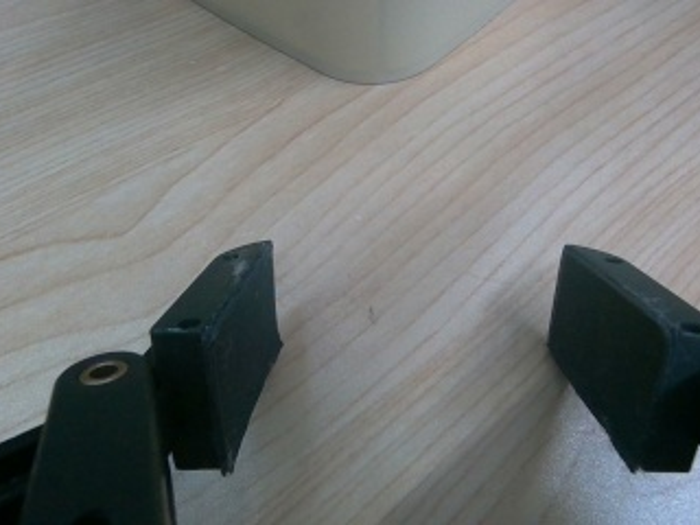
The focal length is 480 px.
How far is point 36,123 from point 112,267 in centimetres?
6.1

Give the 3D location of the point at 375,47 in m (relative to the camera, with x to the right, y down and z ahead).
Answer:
(0.007, -0.061, 0.133)

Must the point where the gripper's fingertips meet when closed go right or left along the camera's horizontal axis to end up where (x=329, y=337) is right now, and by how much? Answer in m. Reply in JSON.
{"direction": "left", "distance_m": 0.020}

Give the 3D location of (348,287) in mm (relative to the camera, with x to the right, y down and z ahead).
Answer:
(0, 6, 114)

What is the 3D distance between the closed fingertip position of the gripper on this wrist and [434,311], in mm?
7

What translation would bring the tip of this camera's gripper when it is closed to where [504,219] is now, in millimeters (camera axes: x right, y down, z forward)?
(25, -18, 7)

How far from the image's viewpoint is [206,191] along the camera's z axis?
0.129 m

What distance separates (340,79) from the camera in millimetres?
146

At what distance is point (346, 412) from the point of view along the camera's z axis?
0.328ft

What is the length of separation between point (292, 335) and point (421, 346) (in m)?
0.029

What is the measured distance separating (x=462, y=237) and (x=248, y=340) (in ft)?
0.207

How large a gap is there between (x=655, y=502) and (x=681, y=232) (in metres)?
0.066

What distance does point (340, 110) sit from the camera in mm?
141

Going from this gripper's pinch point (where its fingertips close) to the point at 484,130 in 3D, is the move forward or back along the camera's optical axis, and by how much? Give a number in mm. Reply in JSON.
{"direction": "forward", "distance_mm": 22}

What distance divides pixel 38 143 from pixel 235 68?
61 millimetres

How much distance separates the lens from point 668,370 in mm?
63

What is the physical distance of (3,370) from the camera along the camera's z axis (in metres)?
0.109

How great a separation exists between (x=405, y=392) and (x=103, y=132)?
114 mm

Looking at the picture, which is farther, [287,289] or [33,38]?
[33,38]

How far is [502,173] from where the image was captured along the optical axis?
0.418 feet

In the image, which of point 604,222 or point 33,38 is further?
point 33,38

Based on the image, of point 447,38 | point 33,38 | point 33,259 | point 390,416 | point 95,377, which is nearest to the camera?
point 95,377

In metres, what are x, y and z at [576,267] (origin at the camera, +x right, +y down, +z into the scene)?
(0.040, 0.001, 0.082)

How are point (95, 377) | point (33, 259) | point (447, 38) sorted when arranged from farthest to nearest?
point (447, 38)
point (33, 259)
point (95, 377)

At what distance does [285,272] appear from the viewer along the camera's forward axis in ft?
0.382

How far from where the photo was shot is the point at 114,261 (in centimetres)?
12.0

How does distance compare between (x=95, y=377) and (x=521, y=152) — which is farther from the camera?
(x=521, y=152)
